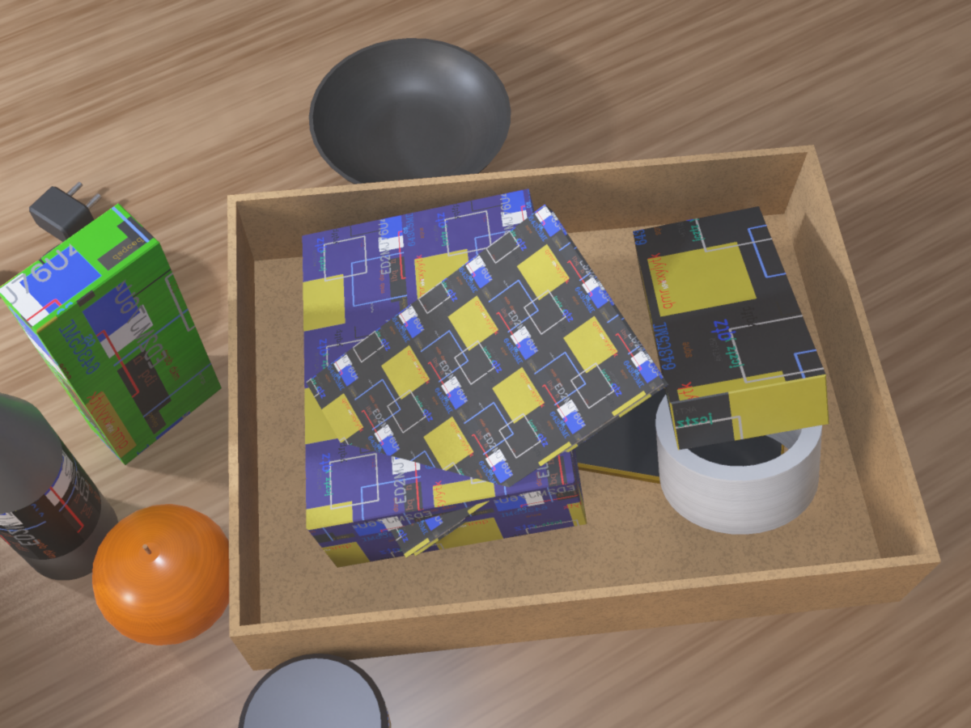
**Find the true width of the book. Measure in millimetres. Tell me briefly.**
Somewhere near 164 mm.

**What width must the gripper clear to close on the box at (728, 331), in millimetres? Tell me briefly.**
88 mm

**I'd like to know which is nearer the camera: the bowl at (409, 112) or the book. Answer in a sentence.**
The book is closer to the camera.

